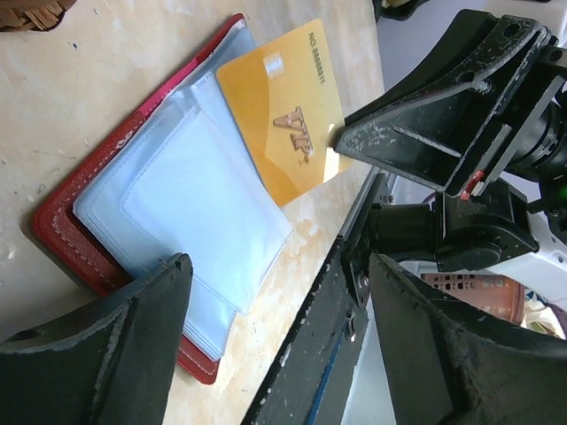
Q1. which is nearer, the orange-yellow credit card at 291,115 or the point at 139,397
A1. the point at 139,397

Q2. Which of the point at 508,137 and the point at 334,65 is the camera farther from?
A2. the point at 334,65

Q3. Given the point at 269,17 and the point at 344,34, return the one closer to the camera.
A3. the point at 269,17

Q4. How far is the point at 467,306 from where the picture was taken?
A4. about 9.5 cm

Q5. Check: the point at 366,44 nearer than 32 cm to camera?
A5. no

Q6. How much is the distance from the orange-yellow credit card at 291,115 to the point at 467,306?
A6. about 12.6 cm

